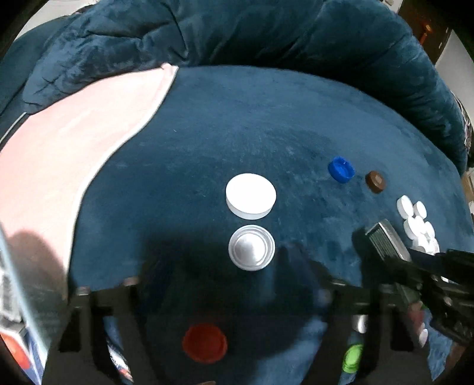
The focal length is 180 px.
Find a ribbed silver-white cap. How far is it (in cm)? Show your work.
Pixel: (252, 247)
Edge pixels: (228, 243), (274, 252)
Apparent span = √((274 - 228)² + (252 - 243)²) = 47 px
Physical span ≈ 3.3 cm
Depth = focal length · physical span / apparent span = 180 · 3.3 / 47 = 12.6 cm
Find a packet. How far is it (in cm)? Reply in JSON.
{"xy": [385, 240], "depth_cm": 10.8}
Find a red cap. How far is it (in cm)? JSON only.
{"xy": [204, 342], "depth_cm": 8.6}
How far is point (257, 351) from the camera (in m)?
0.091
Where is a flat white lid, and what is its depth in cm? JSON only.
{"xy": [250, 195], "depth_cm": 13.3}
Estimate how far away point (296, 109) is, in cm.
20.9
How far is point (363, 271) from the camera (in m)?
0.122
